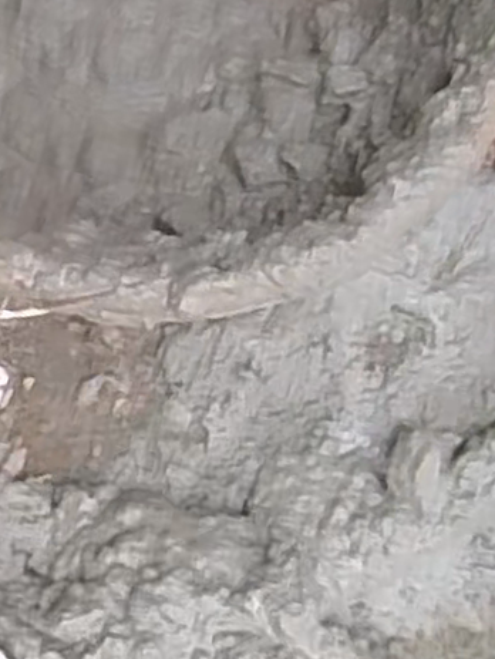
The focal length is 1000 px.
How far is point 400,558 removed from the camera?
1.734ft

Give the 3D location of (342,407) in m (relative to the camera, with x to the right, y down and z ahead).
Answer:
(0.050, 0.041, 0.548)

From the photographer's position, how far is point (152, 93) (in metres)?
0.483

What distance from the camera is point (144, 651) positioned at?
475 mm

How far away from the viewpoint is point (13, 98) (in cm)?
48.0

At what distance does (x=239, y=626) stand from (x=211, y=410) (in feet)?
0.373

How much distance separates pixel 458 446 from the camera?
1.792 feet

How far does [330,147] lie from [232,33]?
9.5cm

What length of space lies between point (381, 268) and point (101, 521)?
0.203 m

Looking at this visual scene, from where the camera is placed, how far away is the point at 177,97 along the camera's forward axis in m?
0.482

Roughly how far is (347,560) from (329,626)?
35 mm

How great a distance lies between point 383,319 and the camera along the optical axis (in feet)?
1.840

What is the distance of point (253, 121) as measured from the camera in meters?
0.462

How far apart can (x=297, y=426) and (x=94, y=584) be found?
5.37 inches

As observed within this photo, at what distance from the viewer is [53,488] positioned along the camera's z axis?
518 millimetres

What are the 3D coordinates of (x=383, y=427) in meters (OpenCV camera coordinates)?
(0.071, 0.051, 0.548)

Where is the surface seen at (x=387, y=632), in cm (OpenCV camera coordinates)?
(7.0, 15.4, 53.6)

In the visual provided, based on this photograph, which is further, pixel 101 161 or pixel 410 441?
pixel 410 441

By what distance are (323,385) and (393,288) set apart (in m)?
0.067

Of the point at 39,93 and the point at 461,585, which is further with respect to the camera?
the point at 461,585
